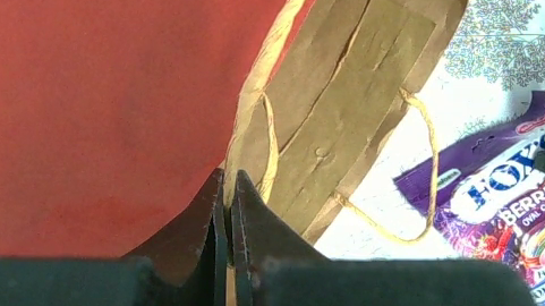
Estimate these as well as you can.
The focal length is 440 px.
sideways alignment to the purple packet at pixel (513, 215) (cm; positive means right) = 20.3
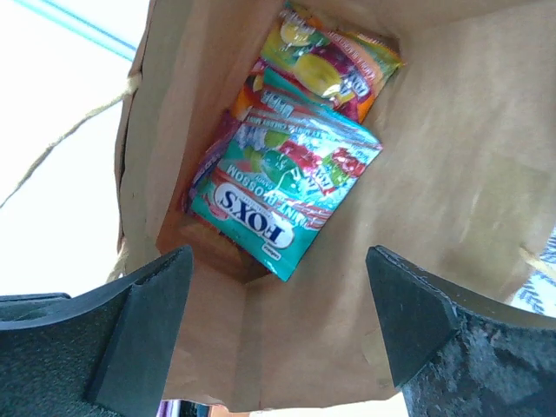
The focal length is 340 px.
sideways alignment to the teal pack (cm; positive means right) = 0.6
